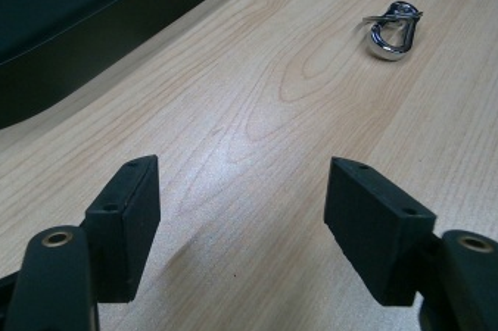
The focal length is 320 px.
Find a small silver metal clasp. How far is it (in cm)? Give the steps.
Position in the image: (401, 16)
Edge pixels: (362, 20), (413, 36)
Apparent size = sqrt((413 - 362)^2 + (36 - 20)^2) = 53 px
Real size: about 3.0 cm
Distance = focal length * real size / apparent size = 320 * 3.0 / 53 = 18.1 cm
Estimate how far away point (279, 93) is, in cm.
16.1
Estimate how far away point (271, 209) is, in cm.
12.6
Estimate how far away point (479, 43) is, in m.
0.175
